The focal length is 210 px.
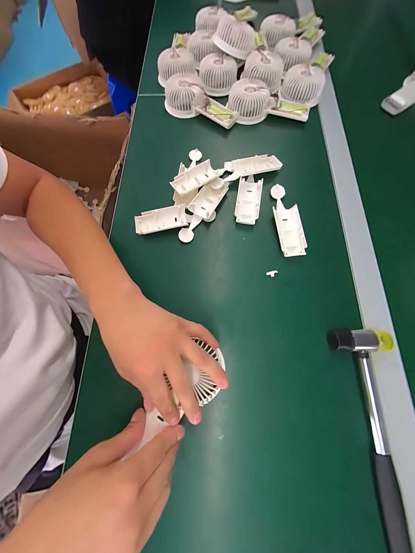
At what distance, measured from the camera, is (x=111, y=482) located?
0.18m

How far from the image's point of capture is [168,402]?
0.749ft

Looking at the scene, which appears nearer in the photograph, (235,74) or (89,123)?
(235,74)

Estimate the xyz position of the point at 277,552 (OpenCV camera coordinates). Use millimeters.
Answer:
(91, 355, 294)

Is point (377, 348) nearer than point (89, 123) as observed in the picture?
Yes

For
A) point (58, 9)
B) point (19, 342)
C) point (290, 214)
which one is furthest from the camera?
point (58, 9)

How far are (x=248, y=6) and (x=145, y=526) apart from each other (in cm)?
88.0

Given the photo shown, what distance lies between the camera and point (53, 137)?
24.51 inches

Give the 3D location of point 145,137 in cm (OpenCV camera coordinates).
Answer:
(-14.5, -32.8, 47.4)

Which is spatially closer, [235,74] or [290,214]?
[290,214]

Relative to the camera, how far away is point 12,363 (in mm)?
229

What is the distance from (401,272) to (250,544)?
1.14 m

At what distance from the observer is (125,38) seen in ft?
3.00

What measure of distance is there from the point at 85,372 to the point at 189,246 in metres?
0.25

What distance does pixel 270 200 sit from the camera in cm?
36.5

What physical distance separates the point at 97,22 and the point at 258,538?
5.751 ft

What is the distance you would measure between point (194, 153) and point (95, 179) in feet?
1.62

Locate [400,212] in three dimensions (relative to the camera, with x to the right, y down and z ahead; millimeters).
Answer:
(688, -232, 742)

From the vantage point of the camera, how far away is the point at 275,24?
1.403 ft

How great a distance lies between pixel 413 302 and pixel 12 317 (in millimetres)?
1345

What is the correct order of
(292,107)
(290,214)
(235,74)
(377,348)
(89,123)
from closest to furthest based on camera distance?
1. (377,348)
2. (290,214)
3. (292,107)
4. (235,74)
5. (89,123)

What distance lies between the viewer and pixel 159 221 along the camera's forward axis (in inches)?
13.84

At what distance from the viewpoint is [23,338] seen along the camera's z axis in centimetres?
24.8
